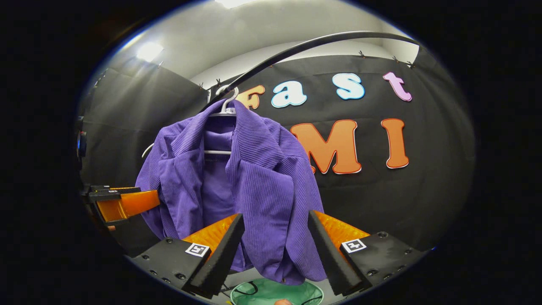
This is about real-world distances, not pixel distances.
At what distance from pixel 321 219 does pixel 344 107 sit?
76.6cm

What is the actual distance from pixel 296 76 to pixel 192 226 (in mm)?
1095

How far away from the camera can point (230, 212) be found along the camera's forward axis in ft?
0.98

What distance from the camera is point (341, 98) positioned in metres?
0.68

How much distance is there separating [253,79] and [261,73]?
0.10 metres

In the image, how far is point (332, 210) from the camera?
622 millimetres

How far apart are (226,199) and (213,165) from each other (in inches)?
3.94

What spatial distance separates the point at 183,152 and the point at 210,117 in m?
0.12

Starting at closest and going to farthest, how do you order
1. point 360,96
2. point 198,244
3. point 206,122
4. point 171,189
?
point 198,244, point 171,189, point 206,122, point 360,96

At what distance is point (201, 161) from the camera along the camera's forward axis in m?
0.29

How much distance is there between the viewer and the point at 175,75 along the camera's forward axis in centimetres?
67.6

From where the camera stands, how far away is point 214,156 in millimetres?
305

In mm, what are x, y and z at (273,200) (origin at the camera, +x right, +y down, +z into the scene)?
(2, 93, 238)

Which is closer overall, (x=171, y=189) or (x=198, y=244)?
(x=198, y=244)

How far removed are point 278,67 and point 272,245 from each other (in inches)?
49.17

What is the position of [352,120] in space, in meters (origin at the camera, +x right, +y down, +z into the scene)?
(0.440, -0.224, 0.633)

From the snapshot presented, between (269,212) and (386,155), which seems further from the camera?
(386,155)

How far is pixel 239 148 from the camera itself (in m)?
0.25

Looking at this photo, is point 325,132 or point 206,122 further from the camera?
point 325,132

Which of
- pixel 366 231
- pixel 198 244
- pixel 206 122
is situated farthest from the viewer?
pixel 366 231

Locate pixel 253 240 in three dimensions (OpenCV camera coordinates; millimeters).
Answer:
(-38, 193, 221)

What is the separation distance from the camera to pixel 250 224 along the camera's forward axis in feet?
0.75

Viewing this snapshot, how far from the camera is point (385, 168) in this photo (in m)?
0.53
